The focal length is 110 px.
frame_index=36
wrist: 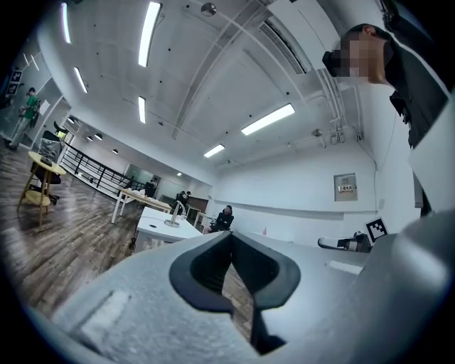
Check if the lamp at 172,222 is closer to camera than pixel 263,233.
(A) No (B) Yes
(B) Yes
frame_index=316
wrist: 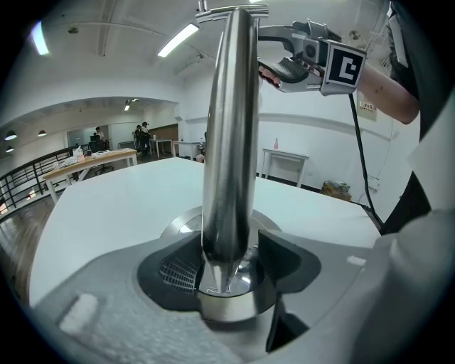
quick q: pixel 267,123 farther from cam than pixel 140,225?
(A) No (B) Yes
(B) Yes
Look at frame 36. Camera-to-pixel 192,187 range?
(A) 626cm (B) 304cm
(A) 626cm
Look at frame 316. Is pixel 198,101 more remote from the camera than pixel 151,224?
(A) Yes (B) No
(A) Yes
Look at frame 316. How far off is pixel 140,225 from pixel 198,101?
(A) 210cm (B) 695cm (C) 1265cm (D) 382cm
(D) 382cm
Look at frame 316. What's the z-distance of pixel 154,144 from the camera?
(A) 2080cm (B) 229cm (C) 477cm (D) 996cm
(C) 477cm
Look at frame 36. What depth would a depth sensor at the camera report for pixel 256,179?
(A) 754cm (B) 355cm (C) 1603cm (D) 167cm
(B) 355cm
